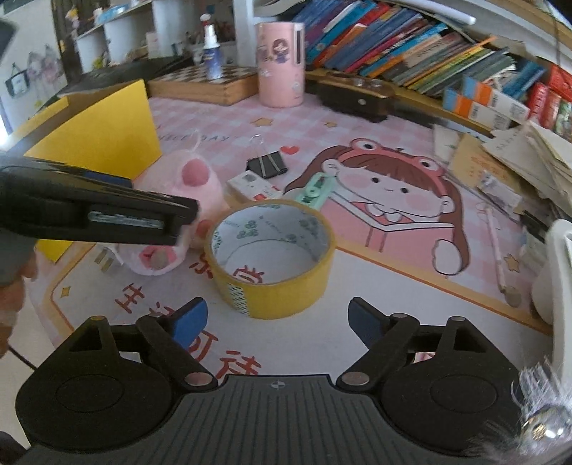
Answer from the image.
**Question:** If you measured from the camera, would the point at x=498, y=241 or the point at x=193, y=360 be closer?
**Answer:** That would be the point at x=193, y=360.

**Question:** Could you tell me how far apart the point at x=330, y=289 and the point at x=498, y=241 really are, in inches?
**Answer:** Estimated: 8.5 inches.

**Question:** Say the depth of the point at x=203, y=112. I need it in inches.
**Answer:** Roughly 17.7 inches.

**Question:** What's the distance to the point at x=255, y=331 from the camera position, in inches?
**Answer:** That's 7.2 inches.

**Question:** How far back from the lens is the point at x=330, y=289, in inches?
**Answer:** 8.0 inches, roughly.

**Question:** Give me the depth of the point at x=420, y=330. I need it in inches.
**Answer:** 3.1 inches from the camera.

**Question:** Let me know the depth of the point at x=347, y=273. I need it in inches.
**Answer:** Somewhere near 8.4 inches.

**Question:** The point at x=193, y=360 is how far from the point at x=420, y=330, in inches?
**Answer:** My estimate is 2.9 inches.

